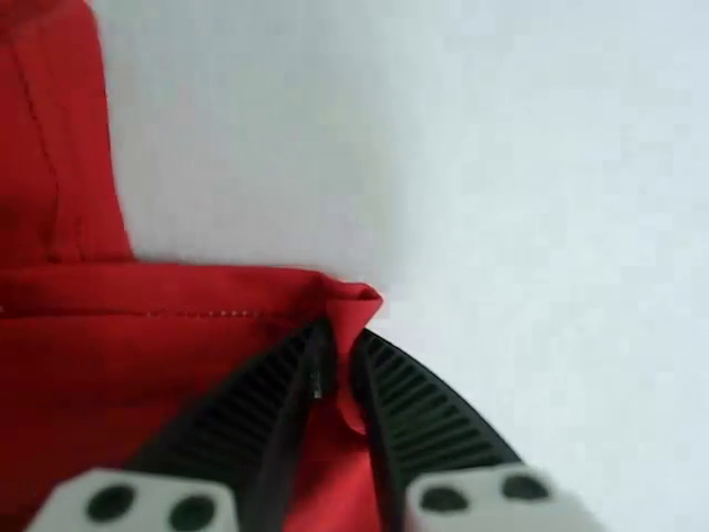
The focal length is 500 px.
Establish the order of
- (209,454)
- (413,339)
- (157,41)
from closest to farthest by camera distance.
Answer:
(209,454)
(157,41)
(413,339)

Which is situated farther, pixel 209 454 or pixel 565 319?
pixel 565 319

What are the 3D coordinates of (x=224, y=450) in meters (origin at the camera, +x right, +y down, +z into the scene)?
(-0.024, 0.032, 0.086)

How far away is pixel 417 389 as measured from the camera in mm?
104

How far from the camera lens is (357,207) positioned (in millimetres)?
124

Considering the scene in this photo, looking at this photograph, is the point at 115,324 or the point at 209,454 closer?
the point at 209,454

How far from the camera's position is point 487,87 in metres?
0.118

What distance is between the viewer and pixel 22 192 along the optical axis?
0.117 meters

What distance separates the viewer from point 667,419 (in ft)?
0.468

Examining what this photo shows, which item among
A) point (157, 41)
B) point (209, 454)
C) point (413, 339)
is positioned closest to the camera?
point (209, 454)

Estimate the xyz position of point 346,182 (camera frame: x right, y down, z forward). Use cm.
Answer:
(-0.5, -2.1, 12.2)

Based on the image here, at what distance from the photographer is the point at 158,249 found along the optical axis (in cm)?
12.6

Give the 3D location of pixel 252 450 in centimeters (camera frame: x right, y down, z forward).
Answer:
(-2.0, 3.2, 8.7)

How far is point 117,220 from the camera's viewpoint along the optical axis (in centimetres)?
12.3

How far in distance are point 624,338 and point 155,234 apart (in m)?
0.126

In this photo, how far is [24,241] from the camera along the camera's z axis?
120mm

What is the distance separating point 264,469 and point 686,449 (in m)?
0.128

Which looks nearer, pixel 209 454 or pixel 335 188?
pixel 209 454

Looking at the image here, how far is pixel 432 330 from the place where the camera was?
0.438 ft

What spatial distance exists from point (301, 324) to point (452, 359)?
0.042 m

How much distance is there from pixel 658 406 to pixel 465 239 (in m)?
0.075

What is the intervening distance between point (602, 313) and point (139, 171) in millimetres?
123

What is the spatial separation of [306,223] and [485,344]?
5.8 cm
